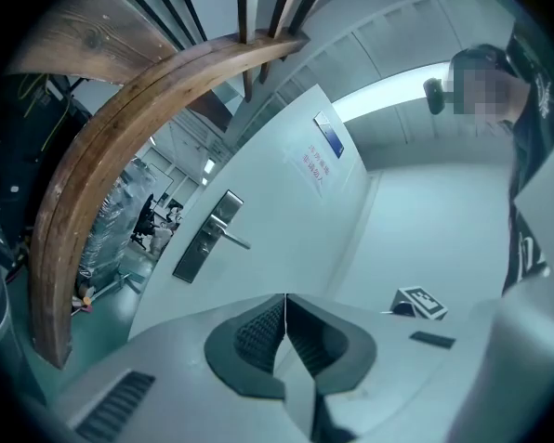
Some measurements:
### Is the spot at pixel <214, 150> in front of the spot at pixel <171, 169>, as seen from the camera? (Y/N)
Y

### Could you check which is nearer to the camera, the spot at pixel <268, 240> or the spot at pixel <329, 112>?
spot at pixel <268, 240>

### farther from camera: the spot at pixel <170, 149> or the spot at pixel <291, 250>?
spot at pixel <170, 149>

### distance from camera to the spot at pixel <405, 297> (cm)? Number only.
13.4

### In the actual world, the spot at pixel <171, 169> is how far from the spot at pixel <405, 297> (cm)? Number only.
607.0

### How far is the spot at pixel <170, 149> to the spot at pixel <268, 240> (cm)? Number only.
585.6

### From the spot at pixel <329, 112>, how far is the spot at pixel <214, 150> (cm)? Number only.
326.3

